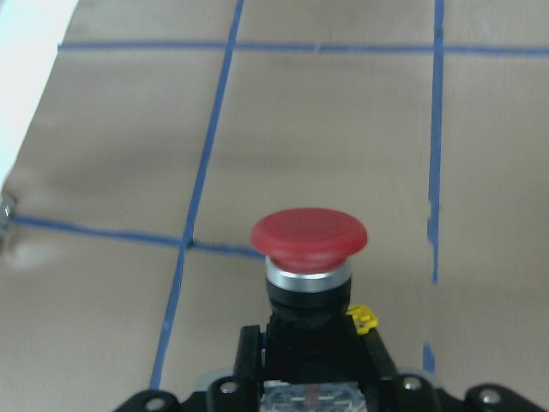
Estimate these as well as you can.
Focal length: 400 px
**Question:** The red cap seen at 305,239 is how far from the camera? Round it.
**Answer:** about 13 cm

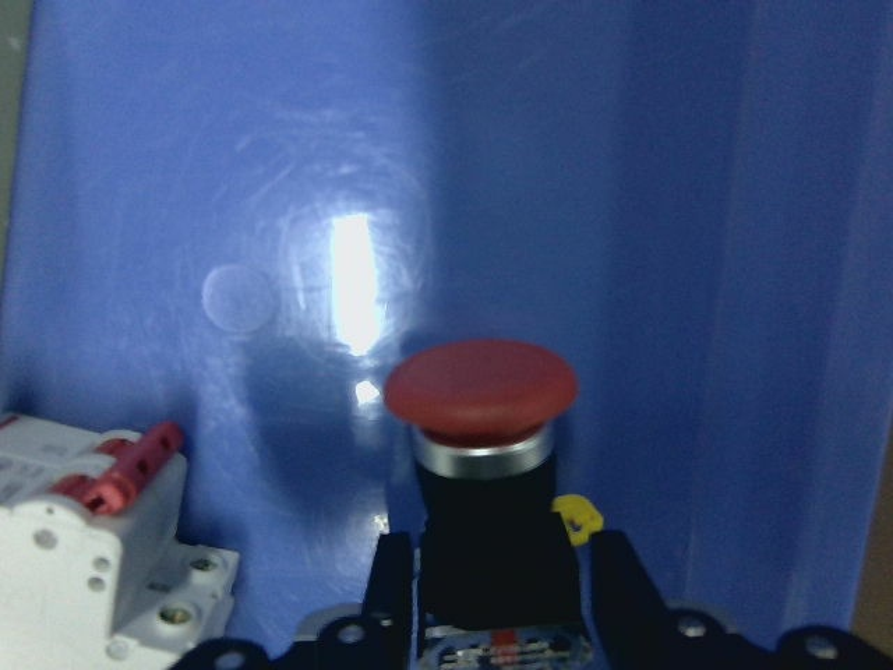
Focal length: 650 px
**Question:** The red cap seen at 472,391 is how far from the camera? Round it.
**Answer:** about 13 cm

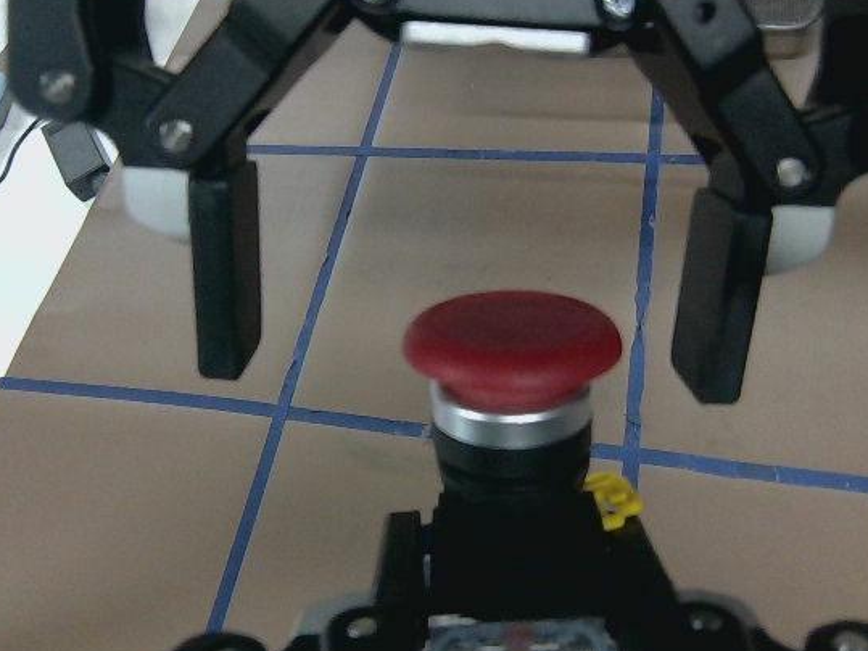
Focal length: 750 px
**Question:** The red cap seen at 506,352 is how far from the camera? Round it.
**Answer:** about 13 cm

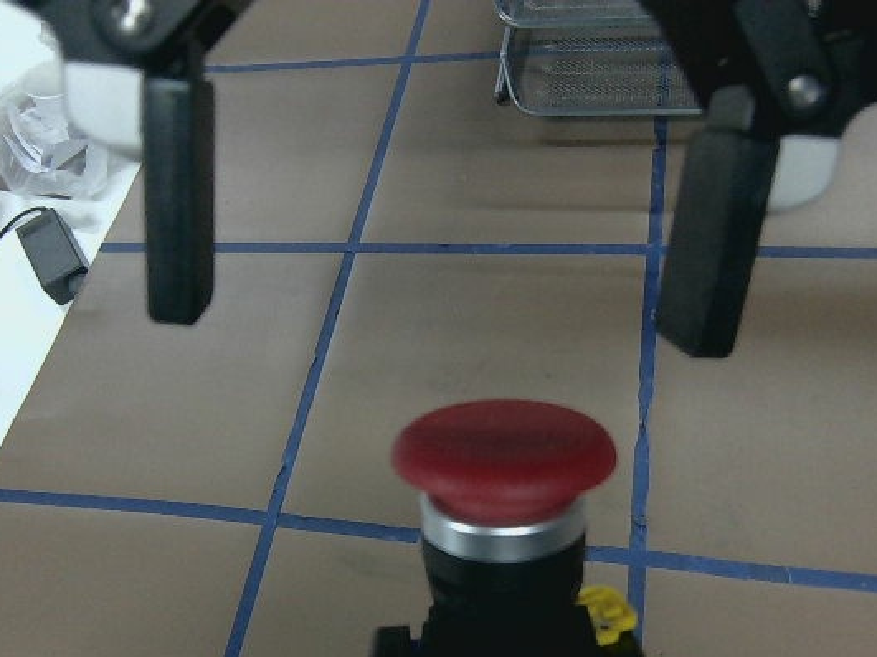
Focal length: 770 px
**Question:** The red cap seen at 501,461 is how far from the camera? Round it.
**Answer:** about 12 cm

